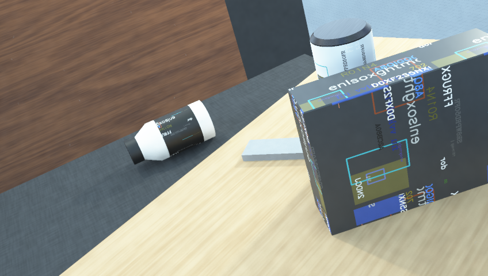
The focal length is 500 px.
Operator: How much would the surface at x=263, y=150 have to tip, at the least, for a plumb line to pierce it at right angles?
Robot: 0°
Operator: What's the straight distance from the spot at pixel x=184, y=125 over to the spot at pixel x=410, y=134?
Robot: 27 centimetres
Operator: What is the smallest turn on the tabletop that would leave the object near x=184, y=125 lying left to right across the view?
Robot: 24°
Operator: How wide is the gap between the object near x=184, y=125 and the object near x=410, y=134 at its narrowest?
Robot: 18 centimetres
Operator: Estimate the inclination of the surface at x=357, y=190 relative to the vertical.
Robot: 0°
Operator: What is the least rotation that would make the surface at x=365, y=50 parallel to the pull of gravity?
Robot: 0°
